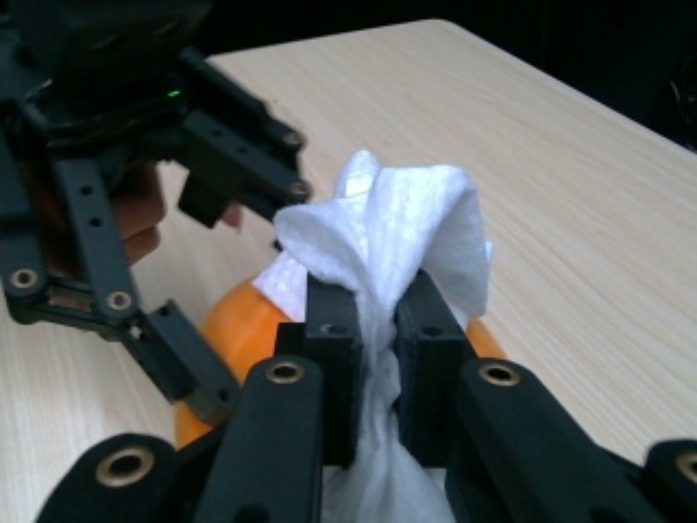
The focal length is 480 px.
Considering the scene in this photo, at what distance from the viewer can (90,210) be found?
125 mm

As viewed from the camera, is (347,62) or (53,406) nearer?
(53,406)

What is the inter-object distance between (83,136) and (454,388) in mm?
123

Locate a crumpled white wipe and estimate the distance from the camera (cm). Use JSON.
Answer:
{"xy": [399, 219], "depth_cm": 9.5}

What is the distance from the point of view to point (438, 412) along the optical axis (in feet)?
0.260

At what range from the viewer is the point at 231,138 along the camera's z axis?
0.161m

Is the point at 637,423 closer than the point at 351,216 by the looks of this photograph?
No

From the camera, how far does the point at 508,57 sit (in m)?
0.583

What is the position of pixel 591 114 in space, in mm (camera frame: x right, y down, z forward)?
(247, -151, 500)

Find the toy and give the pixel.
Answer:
[236, 317]

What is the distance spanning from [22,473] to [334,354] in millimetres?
211

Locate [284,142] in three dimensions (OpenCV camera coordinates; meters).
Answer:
(-0.024, -0.043, 0.172)

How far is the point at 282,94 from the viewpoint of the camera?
46.7cm

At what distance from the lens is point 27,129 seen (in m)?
0.128

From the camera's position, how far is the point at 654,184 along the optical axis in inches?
16.54

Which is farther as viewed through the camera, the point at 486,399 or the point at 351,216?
the point at 351,216

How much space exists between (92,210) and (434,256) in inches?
3.62

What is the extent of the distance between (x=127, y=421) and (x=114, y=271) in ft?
0.459

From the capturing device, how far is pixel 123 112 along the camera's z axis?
0.459 feet
